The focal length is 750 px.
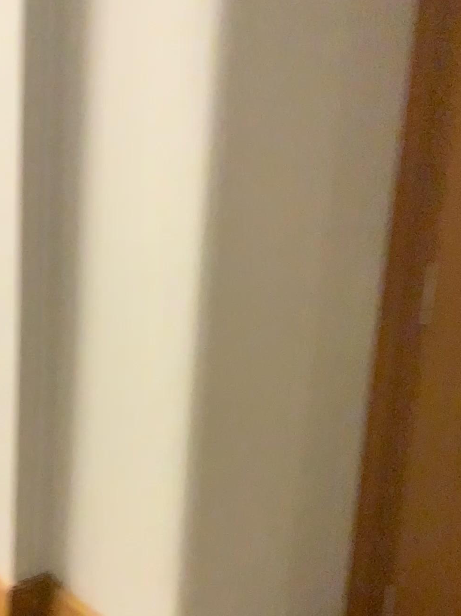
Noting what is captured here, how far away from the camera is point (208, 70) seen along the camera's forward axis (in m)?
1.71

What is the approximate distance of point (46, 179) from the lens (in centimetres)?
216

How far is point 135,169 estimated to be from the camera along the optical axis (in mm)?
1868

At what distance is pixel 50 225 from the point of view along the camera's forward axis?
2175 mm

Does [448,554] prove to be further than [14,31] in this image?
No

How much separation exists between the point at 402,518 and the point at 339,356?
1.56 feet

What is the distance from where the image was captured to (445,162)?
6.22 feet

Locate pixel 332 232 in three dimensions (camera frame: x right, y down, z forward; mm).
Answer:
(270, -199, 2003)

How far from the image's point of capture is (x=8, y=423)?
219 centimetres

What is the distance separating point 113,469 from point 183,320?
0.49 meters

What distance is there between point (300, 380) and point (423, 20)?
0.98m

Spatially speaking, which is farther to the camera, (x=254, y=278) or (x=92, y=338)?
(x=92, y=338)

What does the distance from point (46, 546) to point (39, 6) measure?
1.59 meters

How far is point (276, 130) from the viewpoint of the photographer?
185 centimetres

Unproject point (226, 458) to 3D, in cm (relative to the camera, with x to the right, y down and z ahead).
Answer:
(-1, 39, 193)

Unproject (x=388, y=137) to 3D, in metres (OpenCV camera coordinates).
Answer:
(0.42, -0.46, 2.05)

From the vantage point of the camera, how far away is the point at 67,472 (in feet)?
7.10

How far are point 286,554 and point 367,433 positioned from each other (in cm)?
41

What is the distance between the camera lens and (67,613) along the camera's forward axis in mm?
2158

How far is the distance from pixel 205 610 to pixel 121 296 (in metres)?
0.87
